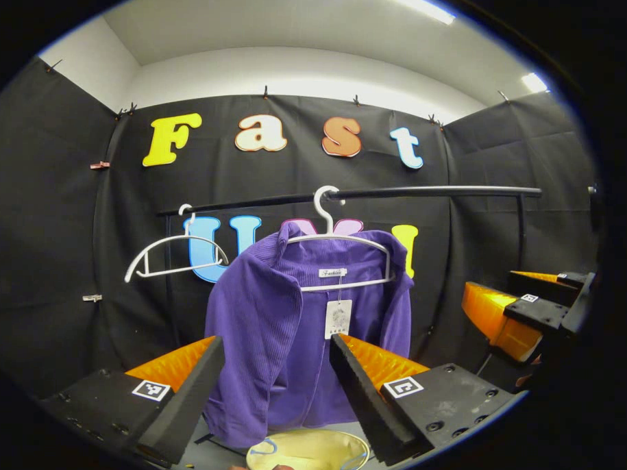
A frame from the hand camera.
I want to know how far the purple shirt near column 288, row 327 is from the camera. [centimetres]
31.5 centimetres
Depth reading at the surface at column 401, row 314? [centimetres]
41.3 centimetres
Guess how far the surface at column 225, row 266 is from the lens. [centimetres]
84.1 centimetres
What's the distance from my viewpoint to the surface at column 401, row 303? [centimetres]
40.5 centimetres
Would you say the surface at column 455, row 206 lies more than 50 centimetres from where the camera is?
yes
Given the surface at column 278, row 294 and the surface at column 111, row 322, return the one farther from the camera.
the surface at column 111, row 322
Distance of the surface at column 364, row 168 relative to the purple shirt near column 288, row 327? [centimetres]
88.9 centimetres
